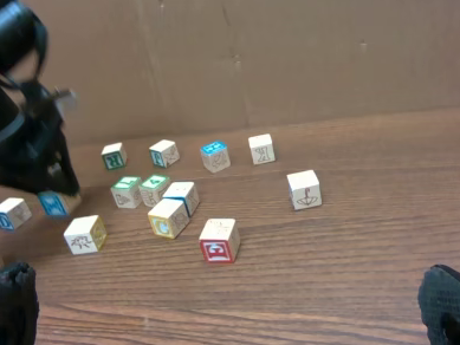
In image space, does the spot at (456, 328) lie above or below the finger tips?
below
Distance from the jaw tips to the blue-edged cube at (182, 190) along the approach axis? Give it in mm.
314
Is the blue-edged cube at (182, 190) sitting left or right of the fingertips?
left
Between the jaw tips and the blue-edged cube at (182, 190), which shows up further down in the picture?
the jaw tips
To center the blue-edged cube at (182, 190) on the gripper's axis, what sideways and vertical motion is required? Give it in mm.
left: 67 and down: 167
